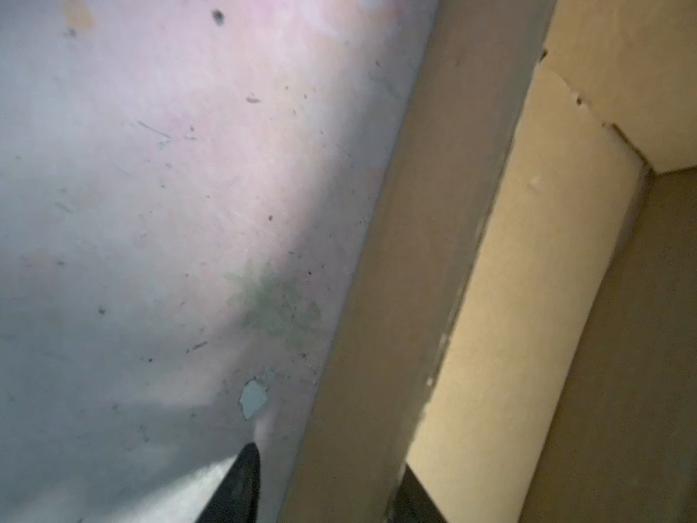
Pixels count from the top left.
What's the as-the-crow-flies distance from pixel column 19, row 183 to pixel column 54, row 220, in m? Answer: Just about 0.010 meters.
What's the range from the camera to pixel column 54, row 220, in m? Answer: Pixel column 54, row 220 sits about 0.067 meters away.
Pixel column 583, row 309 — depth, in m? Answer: Approximately 0.179 meters.
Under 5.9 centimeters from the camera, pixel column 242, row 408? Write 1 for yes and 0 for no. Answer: 0
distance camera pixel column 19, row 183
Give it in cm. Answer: About 6.4 centimeters from the camera.
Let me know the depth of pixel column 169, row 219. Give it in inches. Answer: The depth is 3.1 inches.
